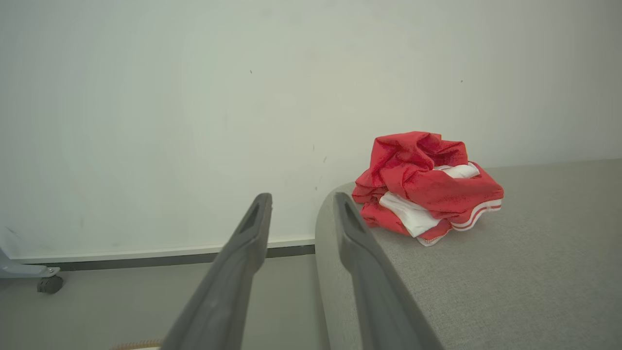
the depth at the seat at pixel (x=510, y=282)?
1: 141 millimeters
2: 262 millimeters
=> 2
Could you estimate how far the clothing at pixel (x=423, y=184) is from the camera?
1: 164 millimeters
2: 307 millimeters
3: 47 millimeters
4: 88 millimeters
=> 2
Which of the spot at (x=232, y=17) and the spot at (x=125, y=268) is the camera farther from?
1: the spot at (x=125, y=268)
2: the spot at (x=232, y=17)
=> 1
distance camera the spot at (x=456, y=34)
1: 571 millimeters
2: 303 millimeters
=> 1
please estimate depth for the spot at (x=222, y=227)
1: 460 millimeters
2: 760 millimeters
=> 2
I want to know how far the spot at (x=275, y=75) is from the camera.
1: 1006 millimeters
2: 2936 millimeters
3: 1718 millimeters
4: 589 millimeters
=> 4
